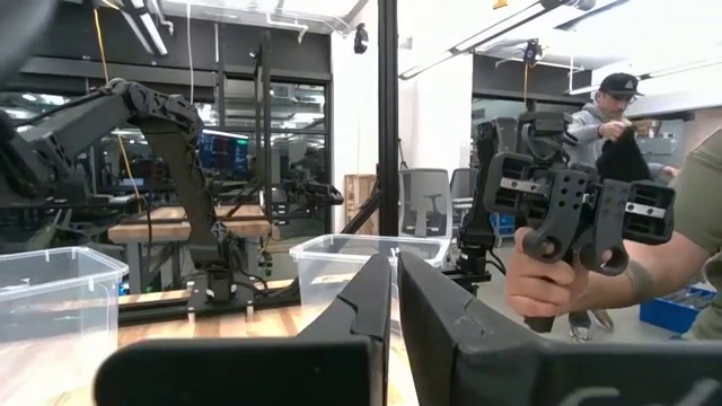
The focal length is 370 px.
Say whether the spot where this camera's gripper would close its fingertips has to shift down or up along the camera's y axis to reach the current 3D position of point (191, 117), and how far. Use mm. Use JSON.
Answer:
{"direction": "up", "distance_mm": 163}

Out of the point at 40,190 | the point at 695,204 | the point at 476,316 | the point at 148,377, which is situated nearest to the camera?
the point at 148,377

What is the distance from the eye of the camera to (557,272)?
0.30 meters

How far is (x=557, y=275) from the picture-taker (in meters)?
0.30

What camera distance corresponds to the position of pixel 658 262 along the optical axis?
0.50 meters

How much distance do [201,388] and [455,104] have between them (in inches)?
194.97

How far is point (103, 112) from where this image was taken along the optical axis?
17.97 inches

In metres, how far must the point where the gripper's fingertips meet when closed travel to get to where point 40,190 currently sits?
0.44

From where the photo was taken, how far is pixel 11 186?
0.36 m

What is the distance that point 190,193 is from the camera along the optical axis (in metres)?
0.63

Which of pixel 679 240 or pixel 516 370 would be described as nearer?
pixel 516 370

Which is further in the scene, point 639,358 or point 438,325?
point 438,325

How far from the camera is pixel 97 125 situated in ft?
1.47

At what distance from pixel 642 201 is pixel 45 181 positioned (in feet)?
1.82

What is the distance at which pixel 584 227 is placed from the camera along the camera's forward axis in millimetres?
282

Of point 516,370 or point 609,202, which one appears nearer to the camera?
point 516,370

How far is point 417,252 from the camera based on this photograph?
69.5 cm

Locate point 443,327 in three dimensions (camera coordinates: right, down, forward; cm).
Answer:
(1.4, 2.1, 6.4)

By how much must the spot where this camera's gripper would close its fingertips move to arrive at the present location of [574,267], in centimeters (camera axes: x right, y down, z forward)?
(17.2, 3.4, 20.3)

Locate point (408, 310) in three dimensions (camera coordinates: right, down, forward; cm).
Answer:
(1.1, 2.5, 8.8)

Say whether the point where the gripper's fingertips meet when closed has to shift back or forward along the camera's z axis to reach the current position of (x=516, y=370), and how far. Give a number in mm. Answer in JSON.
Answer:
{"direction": "back", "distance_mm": 67}

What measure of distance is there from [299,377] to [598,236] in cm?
29.8

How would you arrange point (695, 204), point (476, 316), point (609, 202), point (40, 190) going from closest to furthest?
point (476, 316) → point (609, 202) → point (40, 190) → point (695, 204)

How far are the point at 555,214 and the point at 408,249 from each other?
444 mm

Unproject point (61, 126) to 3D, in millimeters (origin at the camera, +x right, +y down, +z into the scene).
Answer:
(-339, -89, 405)

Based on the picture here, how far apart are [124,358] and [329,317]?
0.119 feet

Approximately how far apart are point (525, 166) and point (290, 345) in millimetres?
314
